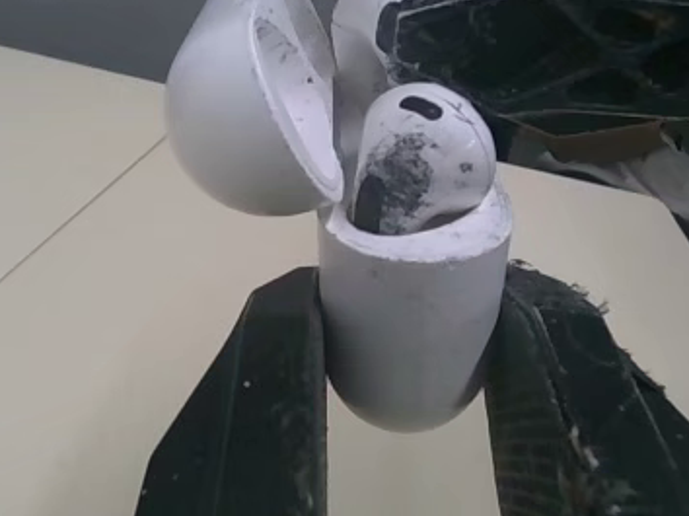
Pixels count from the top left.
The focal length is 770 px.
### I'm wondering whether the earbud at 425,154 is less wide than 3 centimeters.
Yep

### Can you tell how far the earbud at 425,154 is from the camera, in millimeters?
Approximately 74 millimeters

